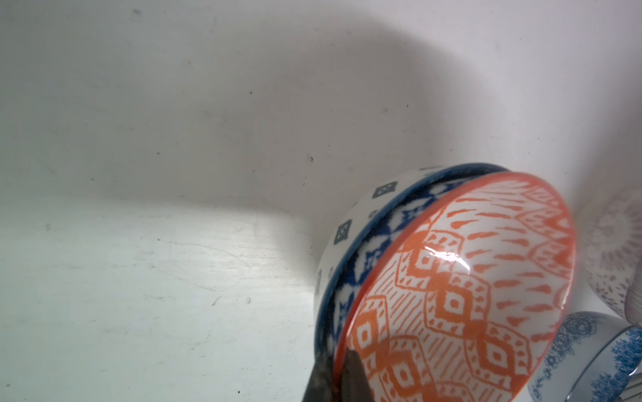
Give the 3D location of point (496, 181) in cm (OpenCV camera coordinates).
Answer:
(6.0, -0.6, 8.9)

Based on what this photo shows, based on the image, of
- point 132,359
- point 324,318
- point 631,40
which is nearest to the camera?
point 324,318

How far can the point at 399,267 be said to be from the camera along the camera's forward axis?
0.145 metres

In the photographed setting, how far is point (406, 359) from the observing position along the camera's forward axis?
14.3 centimetres

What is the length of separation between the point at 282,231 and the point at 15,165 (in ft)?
0.320

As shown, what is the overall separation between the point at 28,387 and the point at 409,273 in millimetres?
181

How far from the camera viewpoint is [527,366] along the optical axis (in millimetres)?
127

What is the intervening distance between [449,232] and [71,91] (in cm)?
16.4

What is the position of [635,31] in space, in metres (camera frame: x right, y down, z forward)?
(0.218, -0.110, 0.176)

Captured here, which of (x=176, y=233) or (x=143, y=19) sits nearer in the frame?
(x=143, y=19)

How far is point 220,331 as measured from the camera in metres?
0.148

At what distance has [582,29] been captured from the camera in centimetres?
16.0

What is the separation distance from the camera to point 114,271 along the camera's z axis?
0.123 meters

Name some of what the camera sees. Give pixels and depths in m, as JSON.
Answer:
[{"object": "orange geometric bowl", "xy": [463, 305], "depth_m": 0.146}, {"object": "blue-and-white bowl", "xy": [355, 237], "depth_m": 0.090}]

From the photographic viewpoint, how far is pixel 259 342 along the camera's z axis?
158 mm

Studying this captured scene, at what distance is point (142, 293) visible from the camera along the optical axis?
129 millimetres

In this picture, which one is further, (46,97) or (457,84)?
(457,84)

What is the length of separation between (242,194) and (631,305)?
26.7 cm
